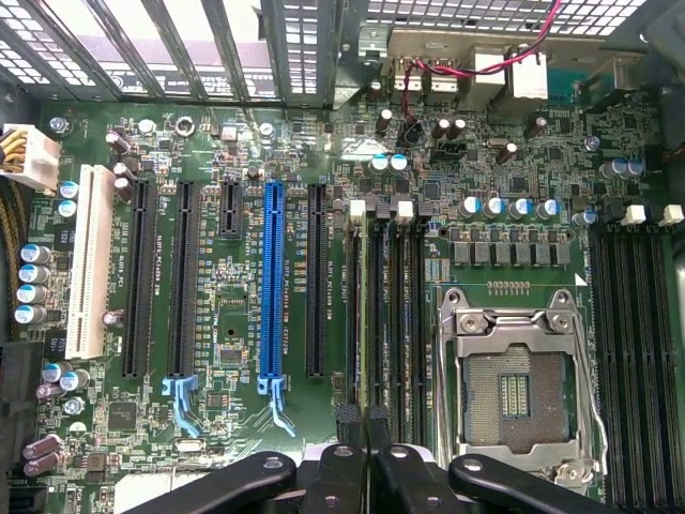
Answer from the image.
> how far is the empty processor socket at pixel [514, 390] from point [424, 160] in real life
(Unit: inches) Digits only.
4.8
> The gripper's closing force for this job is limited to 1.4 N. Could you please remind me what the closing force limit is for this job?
The closing force limit for this job is 1.4 N.
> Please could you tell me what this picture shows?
It shows a robot or hand-held gripper reaching towards the memory slots on a computer motherboard inside an open case.
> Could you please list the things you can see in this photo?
I can see a green circuit board with expansion slots, memory slots, a processor socket, capacitors, a white power connector, red and black wires, a metal case and black gripper fingers.
> Can you tell how far point [619, 307] is from the camera, in inches? Digits only.
8.3
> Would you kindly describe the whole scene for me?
The view looks into an open computer case with a green motherboard inside. Several long expansion slots, mostly black with one blue and one white, are on the left, while a metal-framed processor socket sits between groups of memory slots on the right. A black gripper reaches in from the bottom edge, near the memory slots in the middle.
> Which object, point [476, 464] or the empty processor socket at pixel [514, 390], has more distance to the camera?
empty processor socket at pixel [514, 390]
> Camera distance of point [625, 45], in inches? Digits only.
7.7
